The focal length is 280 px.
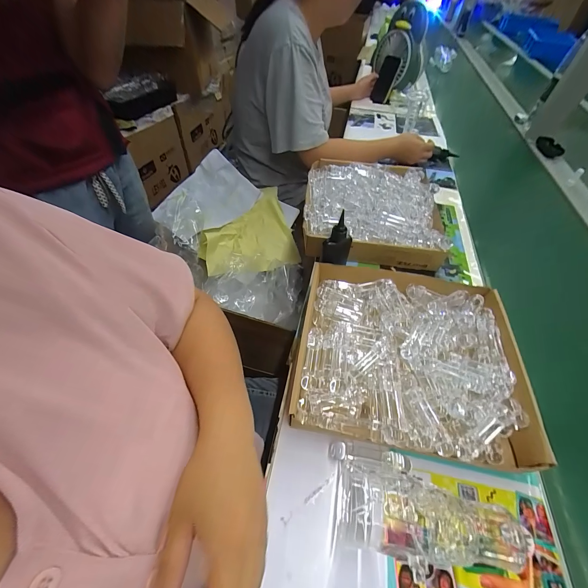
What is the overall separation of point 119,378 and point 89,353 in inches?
1.17

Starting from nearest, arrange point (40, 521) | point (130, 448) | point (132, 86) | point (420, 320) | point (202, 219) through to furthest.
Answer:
point (40, 521) < point (130, 448) < point (420, 320) < point (202, 219) < point (132, 86)

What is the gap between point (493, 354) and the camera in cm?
40.4

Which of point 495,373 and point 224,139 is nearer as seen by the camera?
point 495,373

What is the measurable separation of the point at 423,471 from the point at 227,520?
0.856ft

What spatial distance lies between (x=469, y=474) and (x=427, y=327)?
0.626 feet

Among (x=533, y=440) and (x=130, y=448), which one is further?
(x=533, y=440)

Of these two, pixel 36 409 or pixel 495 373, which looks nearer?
pixel 36 409

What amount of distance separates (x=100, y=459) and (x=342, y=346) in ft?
0.99

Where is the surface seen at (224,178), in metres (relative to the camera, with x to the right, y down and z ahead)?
(-0.210, -0.351, 0.859)

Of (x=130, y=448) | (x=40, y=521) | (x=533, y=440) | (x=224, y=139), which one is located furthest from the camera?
(x=224, y=139)

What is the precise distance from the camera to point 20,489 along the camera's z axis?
15.5cm

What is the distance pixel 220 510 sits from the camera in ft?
0.70

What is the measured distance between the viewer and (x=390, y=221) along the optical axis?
56.0 centimetres

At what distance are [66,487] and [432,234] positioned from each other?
0.62 meters

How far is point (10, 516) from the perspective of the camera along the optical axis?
15.1 centimetres

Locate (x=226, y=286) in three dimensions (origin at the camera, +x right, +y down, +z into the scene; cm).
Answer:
(-16.5, -1.9, 68.6)

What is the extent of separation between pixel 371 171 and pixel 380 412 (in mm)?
557

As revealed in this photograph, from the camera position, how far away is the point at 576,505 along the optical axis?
2.026ft

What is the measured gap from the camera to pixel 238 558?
0.20 meters

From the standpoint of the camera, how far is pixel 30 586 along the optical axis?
154 mm

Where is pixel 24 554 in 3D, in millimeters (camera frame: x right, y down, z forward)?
(-147, 142, 154)

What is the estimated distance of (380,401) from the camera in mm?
392
